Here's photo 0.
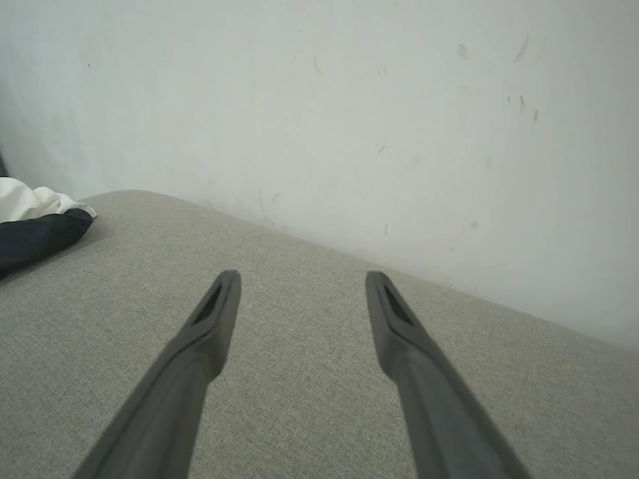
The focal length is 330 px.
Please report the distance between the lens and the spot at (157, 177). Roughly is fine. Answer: Approximately 32 inches.
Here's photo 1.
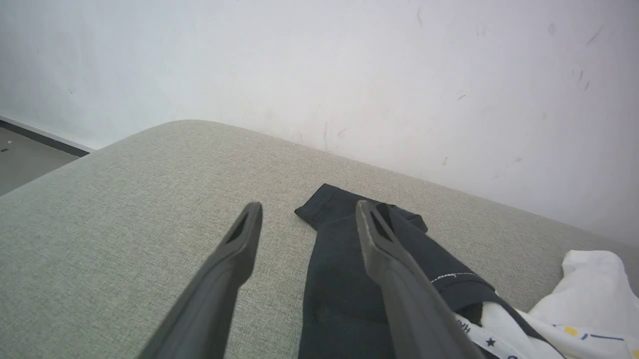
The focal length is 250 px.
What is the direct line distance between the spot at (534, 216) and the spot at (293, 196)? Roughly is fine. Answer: Looks like 15 inches.
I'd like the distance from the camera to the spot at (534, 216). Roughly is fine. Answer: Close to 15 inches.
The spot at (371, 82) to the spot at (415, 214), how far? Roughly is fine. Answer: I'd say 12 inches.
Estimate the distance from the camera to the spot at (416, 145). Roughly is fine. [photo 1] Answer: Estimated at 21 inches.
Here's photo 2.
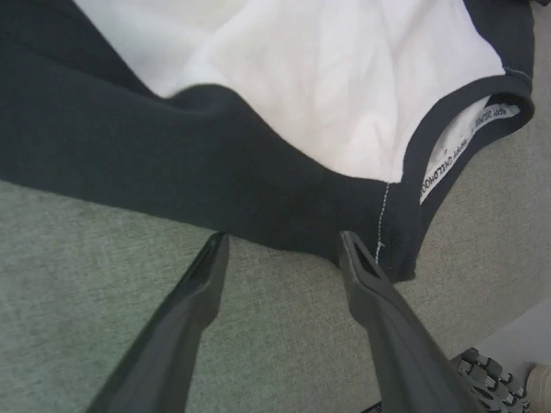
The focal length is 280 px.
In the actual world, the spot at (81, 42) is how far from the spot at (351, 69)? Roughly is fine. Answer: Around 5 inches.
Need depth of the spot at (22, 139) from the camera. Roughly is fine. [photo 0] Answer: Approximately 45 inches.
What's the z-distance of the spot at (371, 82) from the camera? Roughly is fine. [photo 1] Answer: It's about 19 inches away.
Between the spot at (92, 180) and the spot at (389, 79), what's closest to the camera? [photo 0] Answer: That would be the spot at (389, 79).
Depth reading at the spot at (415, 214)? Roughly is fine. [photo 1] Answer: Maybe 12 inches.
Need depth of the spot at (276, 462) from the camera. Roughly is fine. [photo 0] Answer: It's 8 inches away.
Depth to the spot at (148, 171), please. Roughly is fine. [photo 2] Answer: 4 inches, roughly.
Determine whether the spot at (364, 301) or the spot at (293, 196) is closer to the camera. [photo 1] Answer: That's the spot at (364, 301).
